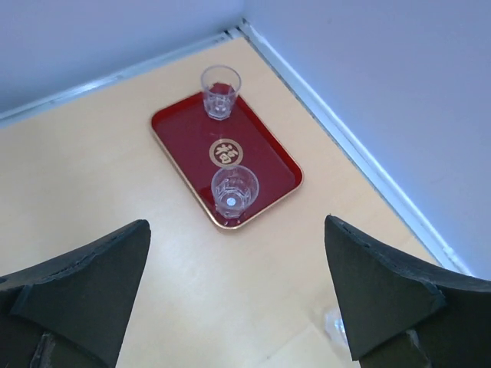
Best lateral move for the gripper to clear the red tray at (189, 137): right.
Keeping the gripper fixed, to line up with it the gold emblem would have to be pushed in this view to the right.
